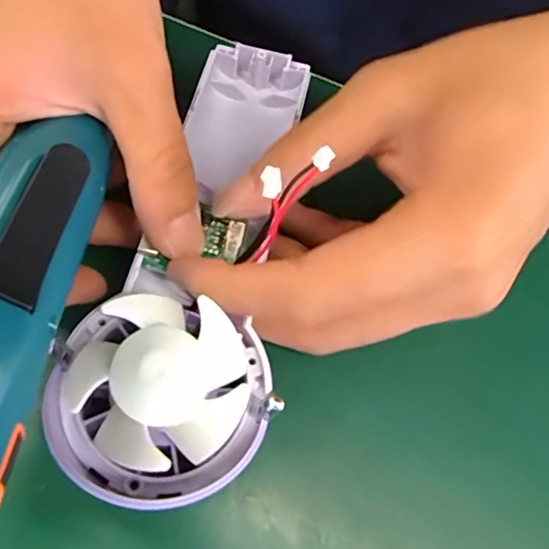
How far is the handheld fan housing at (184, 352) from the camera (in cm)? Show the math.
Edge pixels: (306, 66), (90, 495)
True size ≈ 16.6 cm
Apparent size = √((306 - 90)² + (495 - 66)²) = 480 px
Focal length ≈ 520 px
Distance from the camera = focal length · true size / apparent size = 520 · 16.6 / 480 = 18.0 cm
